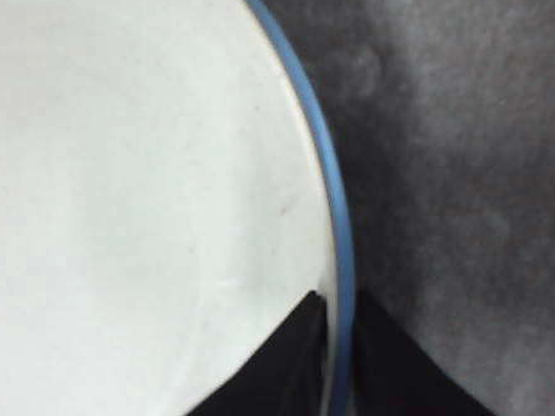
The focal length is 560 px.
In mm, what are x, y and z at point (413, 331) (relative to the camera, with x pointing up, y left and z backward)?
(-30, -33, -138)

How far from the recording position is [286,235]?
138 mm

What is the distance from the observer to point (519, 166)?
0.420 feet

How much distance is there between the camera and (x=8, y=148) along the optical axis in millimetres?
175

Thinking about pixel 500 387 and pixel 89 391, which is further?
pixel 89 391

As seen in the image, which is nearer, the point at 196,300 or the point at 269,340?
the point at 269,340

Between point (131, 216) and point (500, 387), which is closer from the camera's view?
point (500, 387)

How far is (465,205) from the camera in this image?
0.436 feet

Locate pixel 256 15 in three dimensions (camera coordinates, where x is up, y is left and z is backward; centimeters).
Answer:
(4.5, 0.5, -13.1)

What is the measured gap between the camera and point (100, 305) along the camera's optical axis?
165 millimetres

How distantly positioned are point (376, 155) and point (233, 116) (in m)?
0.04

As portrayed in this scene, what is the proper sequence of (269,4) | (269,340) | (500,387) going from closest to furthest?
1. (269,340)
2. (500,387)
3. (269,4)

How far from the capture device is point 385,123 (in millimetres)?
140

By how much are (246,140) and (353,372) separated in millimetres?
62

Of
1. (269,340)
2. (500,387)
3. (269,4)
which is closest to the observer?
(269,340)

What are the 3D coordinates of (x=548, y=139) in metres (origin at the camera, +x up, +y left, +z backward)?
(0.016, -0.063, -0.126)

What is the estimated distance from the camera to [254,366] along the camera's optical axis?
91mm

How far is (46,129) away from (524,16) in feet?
0.44

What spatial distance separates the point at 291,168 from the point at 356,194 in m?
0.02

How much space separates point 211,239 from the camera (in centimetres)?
15.1

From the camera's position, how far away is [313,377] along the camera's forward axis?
10.1 cm

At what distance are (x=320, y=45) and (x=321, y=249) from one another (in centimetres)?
5.8

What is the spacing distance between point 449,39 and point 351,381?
84 millimetres
